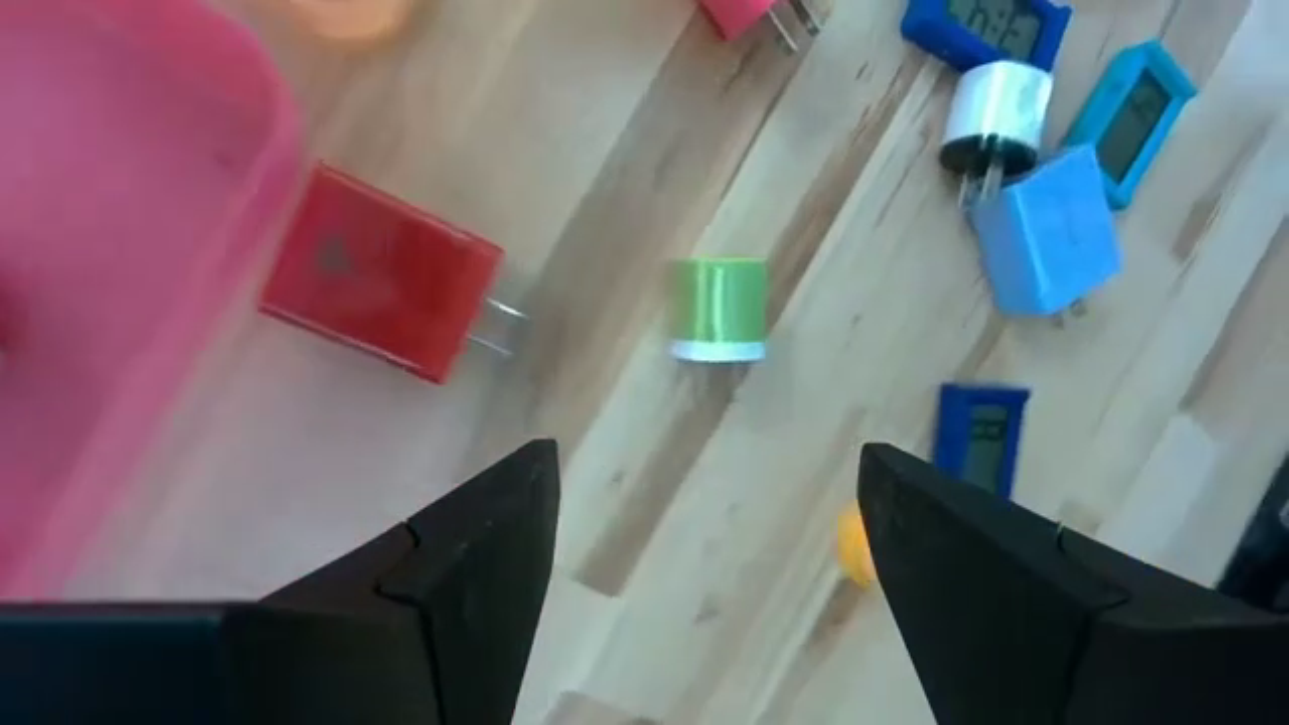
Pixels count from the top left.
Input: If the wrist camera were rolled a half turn about its viewing axis before the shot, which side of the green plug would the red plug block at x=383, y=270 appear on, left or right?
Output: Right
Input: Seen from the camera, does reaching the red plug block at x=383, y=270 from its left put the hand between the green plug and the red plug block at x=383, y=270?
Output: No
